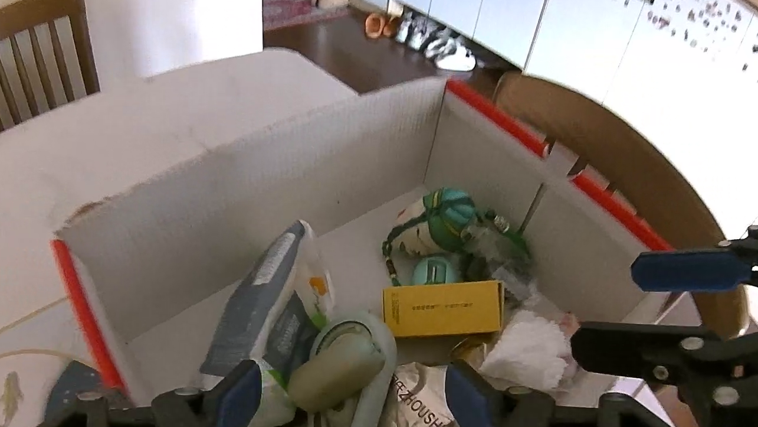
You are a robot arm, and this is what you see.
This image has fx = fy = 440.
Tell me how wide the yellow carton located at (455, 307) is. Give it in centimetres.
3.0 cm
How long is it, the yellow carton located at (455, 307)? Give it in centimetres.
7.1 cm
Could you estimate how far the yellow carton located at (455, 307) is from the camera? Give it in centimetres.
25.5 cm
